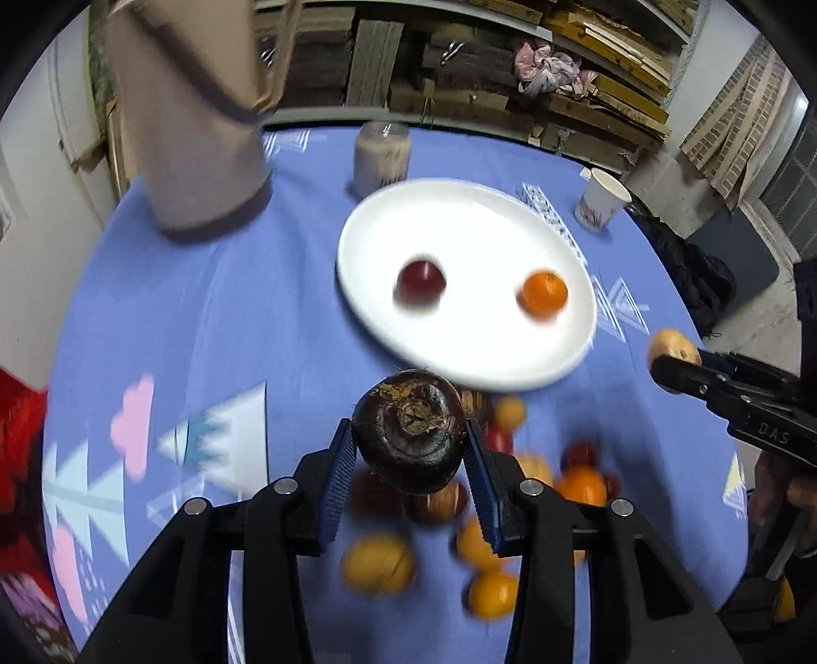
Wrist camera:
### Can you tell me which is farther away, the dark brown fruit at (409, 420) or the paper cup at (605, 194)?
paper cup

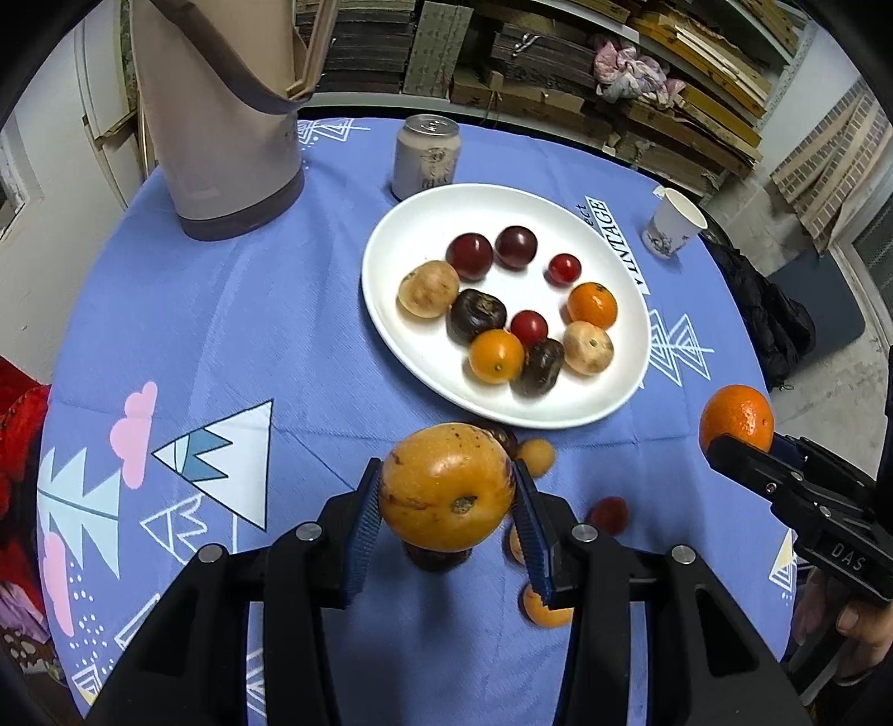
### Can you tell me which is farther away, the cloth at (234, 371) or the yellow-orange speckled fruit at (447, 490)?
cloth

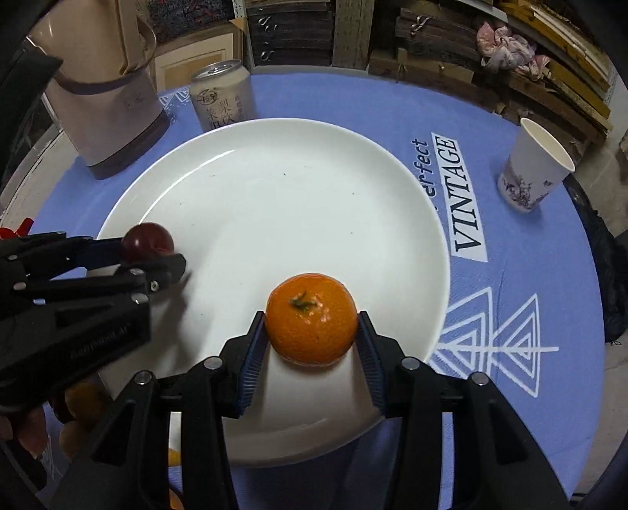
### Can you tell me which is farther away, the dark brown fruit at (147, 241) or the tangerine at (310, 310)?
dark brown fruit

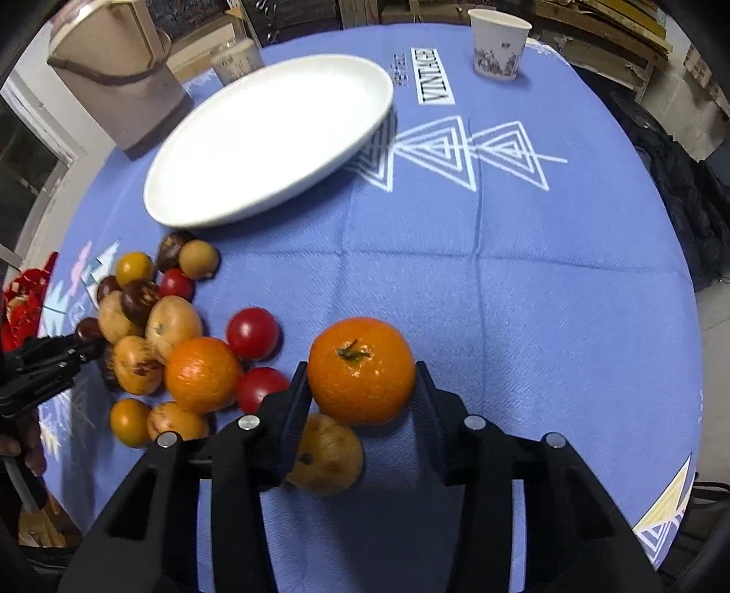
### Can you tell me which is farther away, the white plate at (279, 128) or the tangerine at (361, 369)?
white plate

